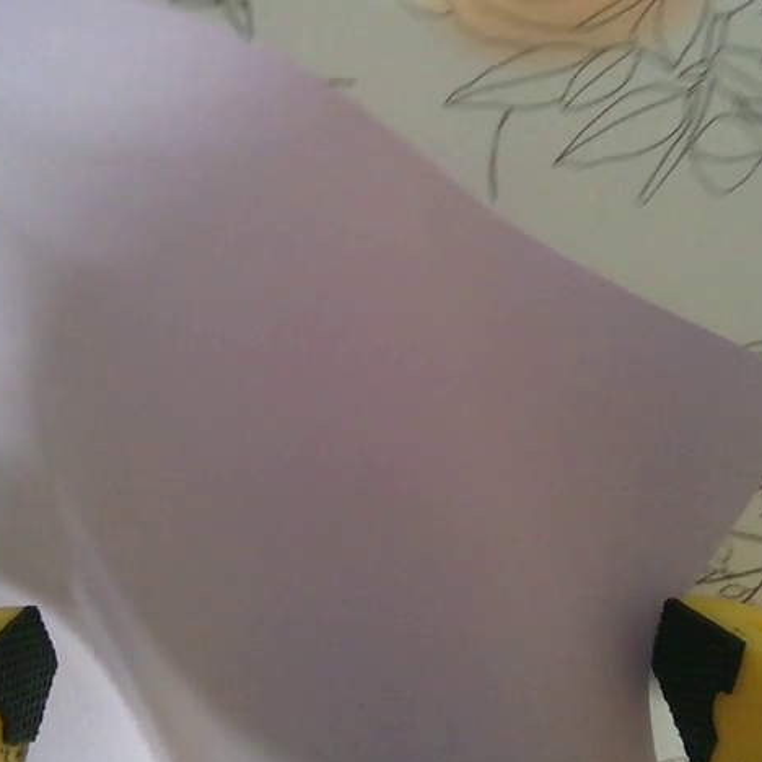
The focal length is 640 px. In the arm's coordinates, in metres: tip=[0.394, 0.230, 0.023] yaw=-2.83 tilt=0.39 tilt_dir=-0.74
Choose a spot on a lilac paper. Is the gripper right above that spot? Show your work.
Lilac paper: at (394, 471)
Going straight down, the gripper lands at: (364, 606)
Offset right in the image ≈ 0.005 m
Offset up in the image ≈ 0.023 m
Image right, in the arm's axes = (cos(yaw), sin(yaw)) = (cos(-2.83), sin(-2.83)) = (-0.952, -0.307)
Image up, in the arm's axes = (-sin(yaw), cos(yaw)) = (0.307, -0.952)
Move = offset right × image right + offset up × image up = 0.005 × (-0.952, -0.307) + 0.023 × (0.307, -0.952) = (0.002, -0.023) m
New position = tip + move = (0.394, 0.230) + (0.002, -0.023) = (0.396, 0.207) m
Length of the move = √(0.002² + (-0.023)²) = 0.023 m
Lined up (within 0.02 m)? 0.023 ≥ 0.02, so no
